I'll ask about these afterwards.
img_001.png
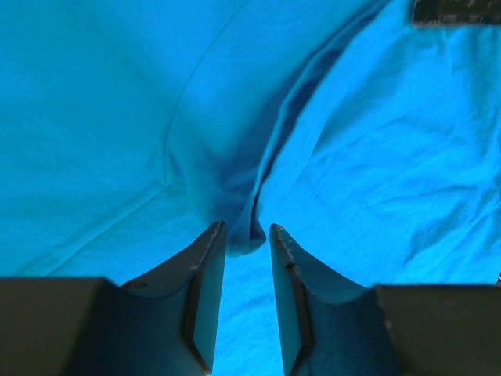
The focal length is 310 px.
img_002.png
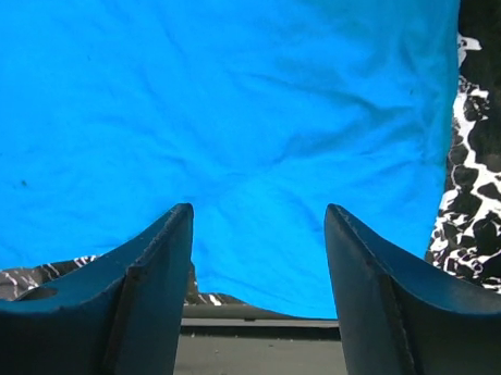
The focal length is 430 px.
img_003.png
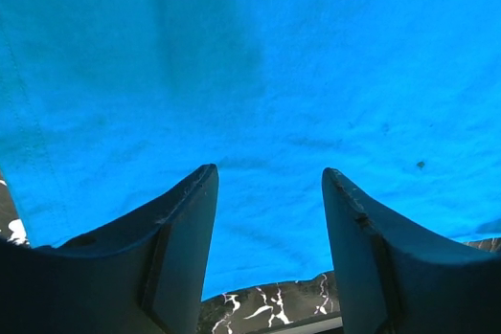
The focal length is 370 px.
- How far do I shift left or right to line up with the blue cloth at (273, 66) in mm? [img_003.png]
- right: 1mm
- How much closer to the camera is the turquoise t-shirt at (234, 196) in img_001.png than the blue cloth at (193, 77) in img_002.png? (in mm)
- 91mm
